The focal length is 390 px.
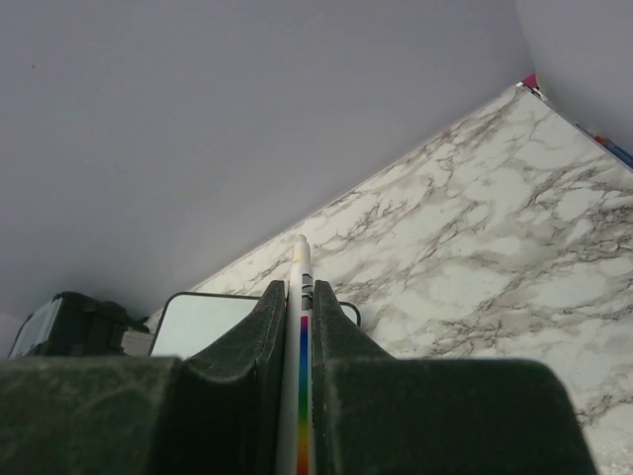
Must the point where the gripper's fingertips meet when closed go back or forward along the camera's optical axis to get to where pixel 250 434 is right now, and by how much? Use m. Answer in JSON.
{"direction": "back", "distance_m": 0.080}

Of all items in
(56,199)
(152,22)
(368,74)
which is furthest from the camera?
(56,199)

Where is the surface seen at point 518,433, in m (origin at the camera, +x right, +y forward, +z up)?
(0.016, 0.031, -0.016)

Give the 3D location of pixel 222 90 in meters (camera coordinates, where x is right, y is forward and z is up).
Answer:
(-0.154, 0.614, 0.237)

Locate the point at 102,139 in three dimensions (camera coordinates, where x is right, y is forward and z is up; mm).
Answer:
(-357, 634, 166)

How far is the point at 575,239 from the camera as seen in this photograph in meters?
0.480

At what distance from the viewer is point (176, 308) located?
23.30 inches

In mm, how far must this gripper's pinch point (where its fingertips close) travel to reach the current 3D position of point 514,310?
416

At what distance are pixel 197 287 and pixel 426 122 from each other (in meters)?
0.621

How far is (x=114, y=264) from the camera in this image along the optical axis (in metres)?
0.830

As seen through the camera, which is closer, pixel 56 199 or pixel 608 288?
pixel 608 288

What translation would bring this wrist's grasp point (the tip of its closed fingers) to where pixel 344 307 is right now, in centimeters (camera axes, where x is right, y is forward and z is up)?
(4.4, 42.9, -8.1)

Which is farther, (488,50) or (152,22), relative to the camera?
(488,50)

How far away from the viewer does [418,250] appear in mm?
608

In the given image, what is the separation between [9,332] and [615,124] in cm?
120.6

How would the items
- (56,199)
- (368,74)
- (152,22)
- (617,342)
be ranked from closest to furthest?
(617,342) < (152,22) < (368,74) < (56,199)

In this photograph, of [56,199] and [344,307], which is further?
[56,199]

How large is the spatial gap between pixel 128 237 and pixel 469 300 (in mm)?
654

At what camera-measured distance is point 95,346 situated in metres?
0.770

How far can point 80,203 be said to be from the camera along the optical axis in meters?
0.712

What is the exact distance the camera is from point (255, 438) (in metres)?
0.073

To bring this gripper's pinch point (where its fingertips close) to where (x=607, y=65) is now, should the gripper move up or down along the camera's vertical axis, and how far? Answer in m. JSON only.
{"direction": "up", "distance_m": 0.232}

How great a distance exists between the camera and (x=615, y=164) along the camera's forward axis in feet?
1.647

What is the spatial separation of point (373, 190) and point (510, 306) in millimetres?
348

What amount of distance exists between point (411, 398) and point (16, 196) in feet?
2.784

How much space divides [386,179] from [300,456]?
0.691m

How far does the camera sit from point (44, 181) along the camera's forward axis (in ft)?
2.194
